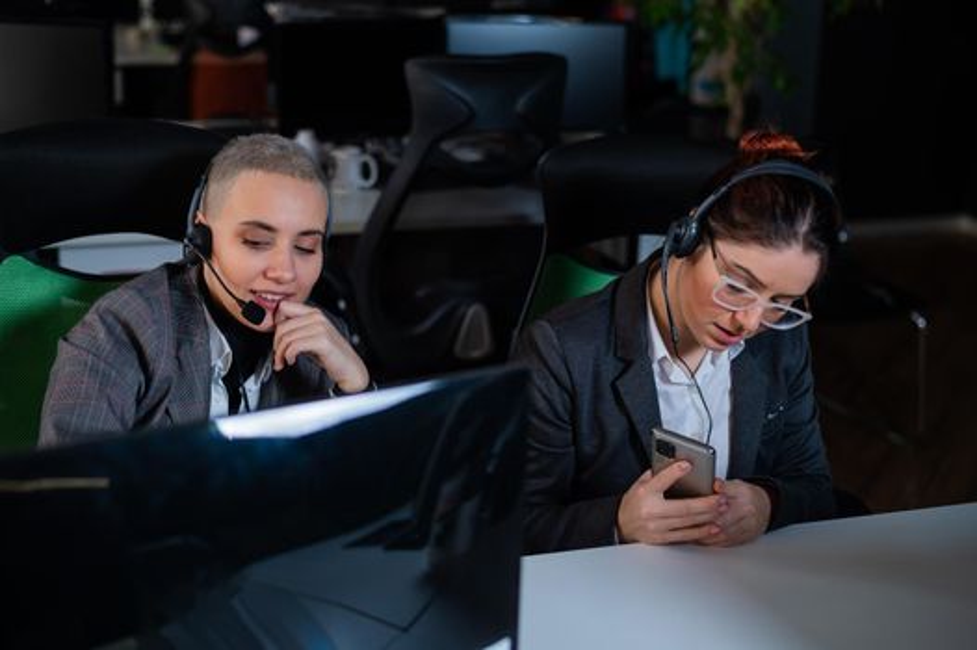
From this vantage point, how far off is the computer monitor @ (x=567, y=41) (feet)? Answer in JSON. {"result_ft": 15.7}
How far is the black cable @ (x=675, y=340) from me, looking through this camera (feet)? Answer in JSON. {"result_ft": 8.9}
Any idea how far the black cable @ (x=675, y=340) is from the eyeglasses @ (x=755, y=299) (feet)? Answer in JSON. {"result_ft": 0.6}
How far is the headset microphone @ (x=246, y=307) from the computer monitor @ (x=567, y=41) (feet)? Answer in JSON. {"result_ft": 7.4}
